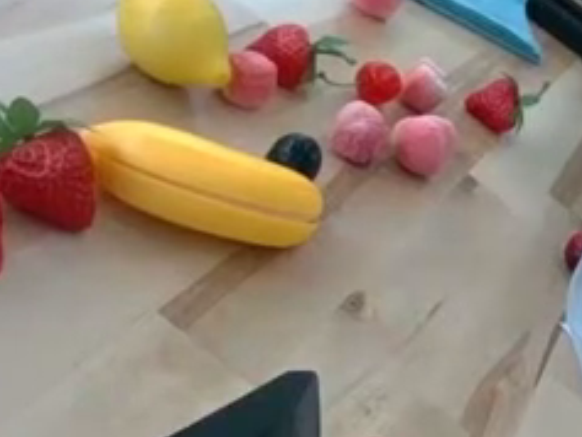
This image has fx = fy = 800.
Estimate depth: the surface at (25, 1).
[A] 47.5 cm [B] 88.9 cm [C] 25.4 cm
A
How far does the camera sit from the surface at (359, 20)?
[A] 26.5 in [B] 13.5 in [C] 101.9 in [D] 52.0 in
A
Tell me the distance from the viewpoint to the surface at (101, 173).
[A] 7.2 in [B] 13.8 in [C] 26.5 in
B
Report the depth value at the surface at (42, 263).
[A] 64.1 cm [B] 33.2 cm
B
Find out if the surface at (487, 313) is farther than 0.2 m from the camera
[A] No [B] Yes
B
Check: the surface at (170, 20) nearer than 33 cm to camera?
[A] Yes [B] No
B
